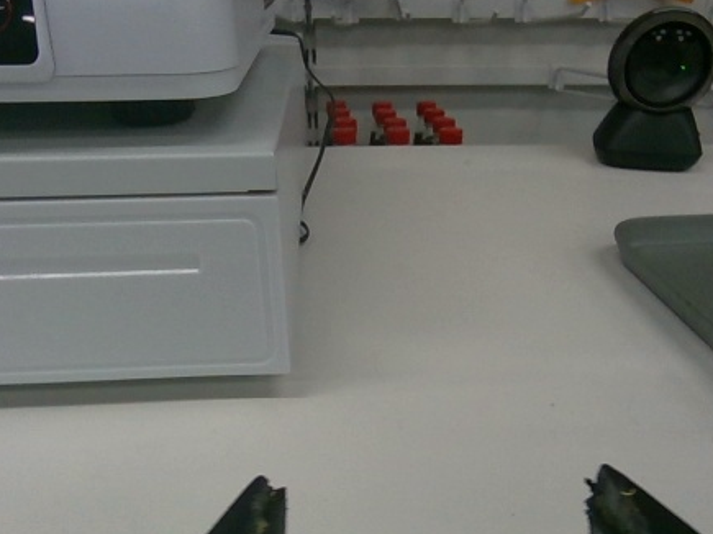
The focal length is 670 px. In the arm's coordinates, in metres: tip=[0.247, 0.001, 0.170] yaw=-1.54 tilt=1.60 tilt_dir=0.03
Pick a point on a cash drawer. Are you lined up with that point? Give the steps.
Cash drawer: at (64, 276)
Spot straight below the gripper: below the picture
Gap right in the picture ≈ -0.126 m
Gap up in the picture ≈ 0.163 m
Picture right, in the arm's axes = (cos(yaw), sin(yaw)) = (cos(-1.54), sin(-1.54)) = (0.031, -1.000)
Picture up, in the arm's axes = (-sin(yaw), cos(yaw)) = (1.000, 0.031)
Move = gap right × picture right + gap up × picture up = -0.126 × (0.031, -1.000) + 0.163 × (1.000, 0.031) = (0.159, 0.131) m
Goal = tip + move = (0.247, 0.001) + (0.159, 0.131) = (0.406, 0.132) m
Length of the move = √(0.159² + 0.131²) = 0.206 m
Lined up (within 0.02 m)? 0.206 ≥ 0.02, so no
